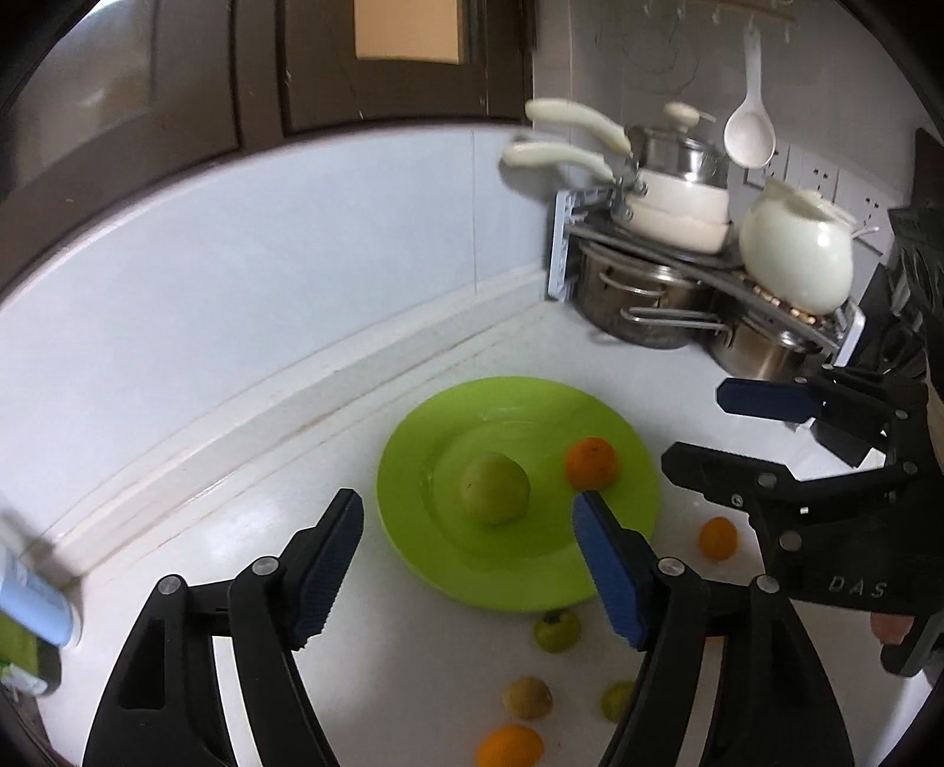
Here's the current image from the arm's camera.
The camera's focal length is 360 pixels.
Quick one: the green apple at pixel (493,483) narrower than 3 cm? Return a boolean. False
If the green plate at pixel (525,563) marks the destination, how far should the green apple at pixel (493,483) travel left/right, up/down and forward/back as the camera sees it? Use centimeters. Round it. 2 cm to the right / 6 cm down / 0 cm back.
